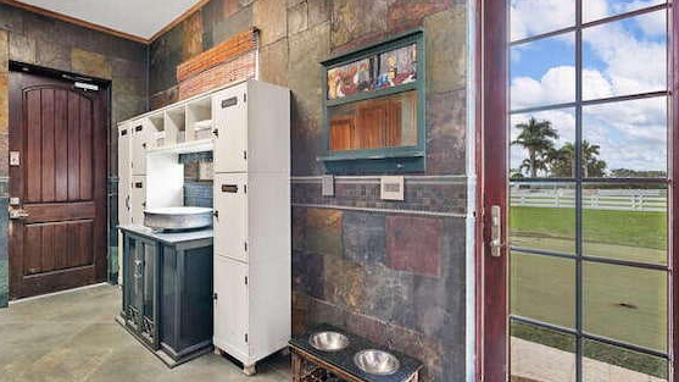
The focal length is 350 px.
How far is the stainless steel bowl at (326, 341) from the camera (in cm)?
216.0
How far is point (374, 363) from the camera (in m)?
1.957
